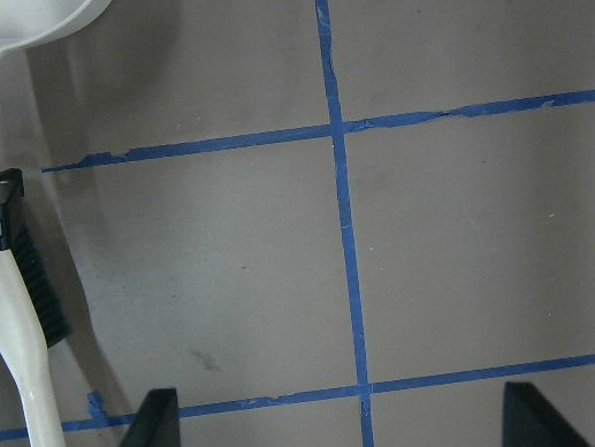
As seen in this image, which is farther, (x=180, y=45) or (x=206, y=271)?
(x=206, y=271)

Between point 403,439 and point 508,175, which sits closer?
point 508,175

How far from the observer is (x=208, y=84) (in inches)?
17.32

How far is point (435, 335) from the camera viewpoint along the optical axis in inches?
19.49

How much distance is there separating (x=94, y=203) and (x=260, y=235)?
0.473 ft

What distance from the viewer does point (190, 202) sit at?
0.460m

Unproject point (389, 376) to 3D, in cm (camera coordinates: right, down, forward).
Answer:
(8.5, 14.2, 50.2)

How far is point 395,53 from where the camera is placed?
440 mm

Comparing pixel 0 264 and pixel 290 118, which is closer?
pixel 0 264

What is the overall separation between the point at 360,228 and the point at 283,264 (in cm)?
7.5

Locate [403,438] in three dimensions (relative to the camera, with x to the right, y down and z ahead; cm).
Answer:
(10.1, 20.4, 51.6)

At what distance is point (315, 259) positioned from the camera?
47.6 cm

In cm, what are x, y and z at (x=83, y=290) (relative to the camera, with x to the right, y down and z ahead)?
(-18.9, 5.9, 47.3)

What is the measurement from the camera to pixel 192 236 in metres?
0.467

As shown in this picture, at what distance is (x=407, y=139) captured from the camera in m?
0.456

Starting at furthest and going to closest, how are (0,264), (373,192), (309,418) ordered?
1. (309,418)
2. (373,192)
3. (0,264)

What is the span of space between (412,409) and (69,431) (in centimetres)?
32.1

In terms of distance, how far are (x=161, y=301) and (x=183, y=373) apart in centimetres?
7.2

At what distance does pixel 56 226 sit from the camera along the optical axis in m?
0.460

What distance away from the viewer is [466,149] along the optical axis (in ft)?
1.507

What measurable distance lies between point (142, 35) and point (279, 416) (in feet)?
1.178

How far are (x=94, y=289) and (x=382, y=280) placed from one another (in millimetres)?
255

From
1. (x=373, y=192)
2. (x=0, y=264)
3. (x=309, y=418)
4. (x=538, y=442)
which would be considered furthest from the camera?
(x=309, y=418)
